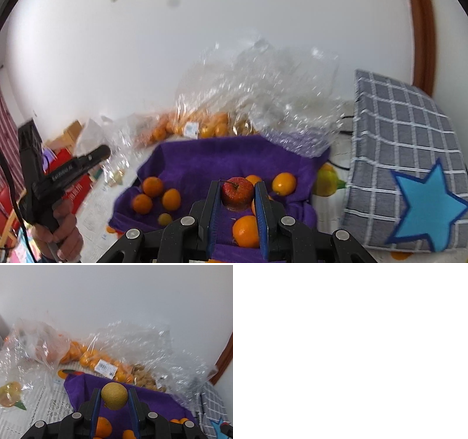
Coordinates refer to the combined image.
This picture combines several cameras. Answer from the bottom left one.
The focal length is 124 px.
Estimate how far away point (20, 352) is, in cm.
21.1
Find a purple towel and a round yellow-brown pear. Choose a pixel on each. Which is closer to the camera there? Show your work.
Purple towel: at (156, 401), depth ≈ 32.7 cm
Round yellow-brown pear: at (114, 396), depth ≈ 11.0 cm
Compare the depths: 11.0 < 32.7
Answer: round yellow-brown pear
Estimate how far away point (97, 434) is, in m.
0.175
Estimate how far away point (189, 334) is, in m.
0.450
